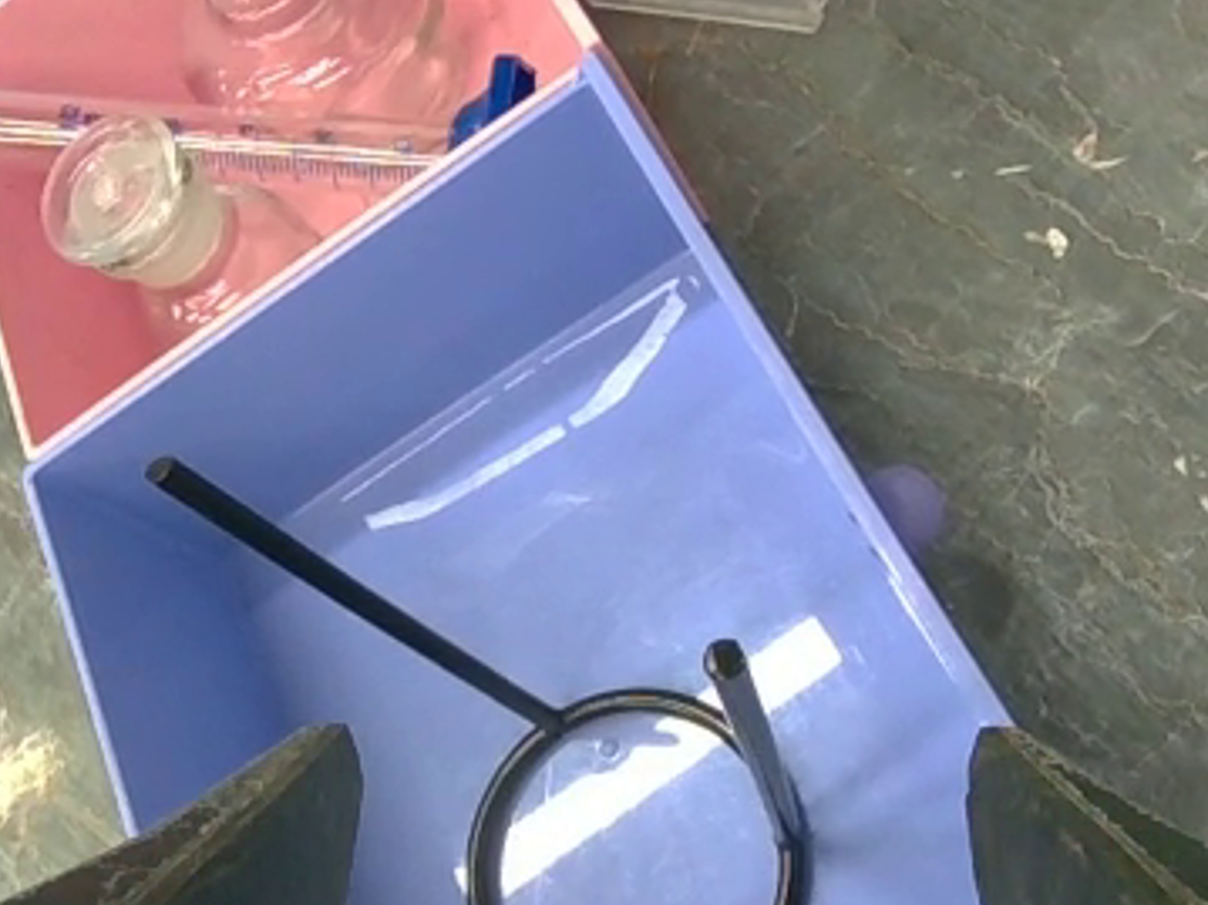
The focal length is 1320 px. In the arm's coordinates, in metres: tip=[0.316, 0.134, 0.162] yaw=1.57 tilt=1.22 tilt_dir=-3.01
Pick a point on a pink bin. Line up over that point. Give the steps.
Pink bin: pixel (89, 21)
Going straight down, the gripper lands at: (891, 896)
Offset right in the image ≈ -0.209 m
Offset up in the image ≈ 0.250 m
Image right, in the arm's axes = (cos(yaw), sin(yaw)) = (cos(1.57), sin(1.57)) = (0.001, 1.000)
Image up, in the arm's axes = (-sin(yaw), cos(yaw)) = (-1.000, 0.001)
Move = offset right · image right + offset up · image up = -0.209 · (0.001, 1.000) + 0.250 · (-1.000, 0.001) = (-0.250, -0.209) m
New position = tip + move = (0.316, 0.134) + (-0.250, -0.209) = (0.066, -0.075) m
Distance to move = √((-0.250)² + (-0.209)²) = 0.326 m
Lined up to begin with (within 0.02 m)? 0.326 ≥ 0.02, so no
